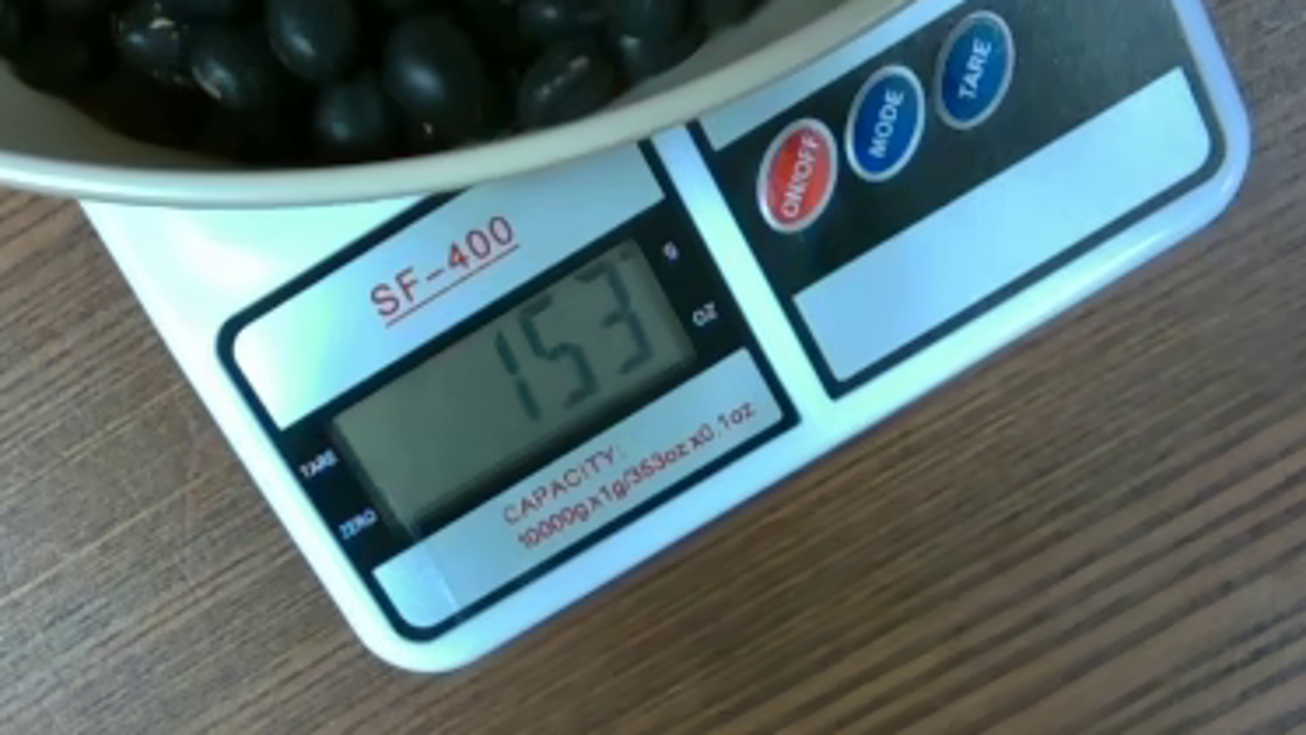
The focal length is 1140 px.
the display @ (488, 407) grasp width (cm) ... 2.0
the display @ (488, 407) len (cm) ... 5.1
